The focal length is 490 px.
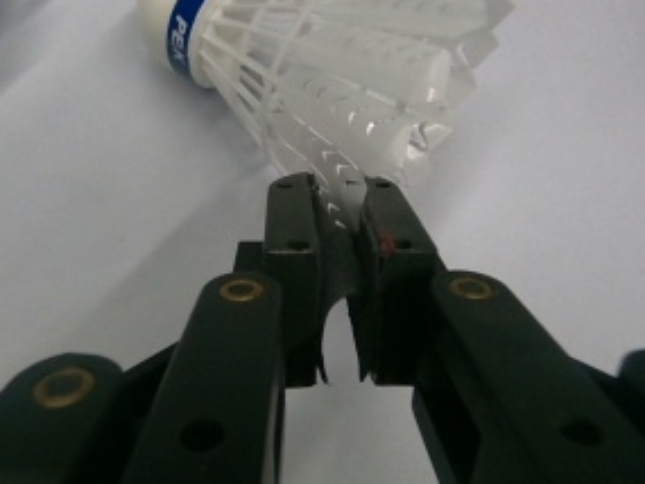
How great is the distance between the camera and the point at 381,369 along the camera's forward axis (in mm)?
90

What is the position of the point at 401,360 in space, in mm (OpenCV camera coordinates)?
(14, 22, 90)

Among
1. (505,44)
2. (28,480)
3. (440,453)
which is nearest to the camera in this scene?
(28,480)

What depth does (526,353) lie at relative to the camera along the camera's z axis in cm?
6.7

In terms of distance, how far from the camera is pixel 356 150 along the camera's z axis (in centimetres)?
12.8

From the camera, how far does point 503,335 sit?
0.071 metres

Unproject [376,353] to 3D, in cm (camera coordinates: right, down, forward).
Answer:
(1.0, 2.1, 9.0)

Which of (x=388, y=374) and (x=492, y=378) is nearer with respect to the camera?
(x=492, y=378)

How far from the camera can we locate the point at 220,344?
0.067 meters

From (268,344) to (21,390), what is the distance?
0.102 ft

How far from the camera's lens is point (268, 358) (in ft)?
0.215

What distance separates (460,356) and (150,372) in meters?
0.044

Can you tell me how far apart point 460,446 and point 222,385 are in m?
0.038

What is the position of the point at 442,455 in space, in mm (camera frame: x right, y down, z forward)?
(18, 33, 75)

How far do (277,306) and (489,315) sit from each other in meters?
0.033

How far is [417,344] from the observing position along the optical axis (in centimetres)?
8.9

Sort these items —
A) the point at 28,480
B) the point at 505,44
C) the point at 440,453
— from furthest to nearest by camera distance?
1. the point at 505,44
2. the point at 440,453
3. the point at 28,480

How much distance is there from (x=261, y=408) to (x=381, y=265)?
37 millimetres

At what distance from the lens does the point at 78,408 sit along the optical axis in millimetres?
56

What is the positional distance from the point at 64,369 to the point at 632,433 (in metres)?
0.068

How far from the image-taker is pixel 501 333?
71mm

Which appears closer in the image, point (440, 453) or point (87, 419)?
point (87, 419)

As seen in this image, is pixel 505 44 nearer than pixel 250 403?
No
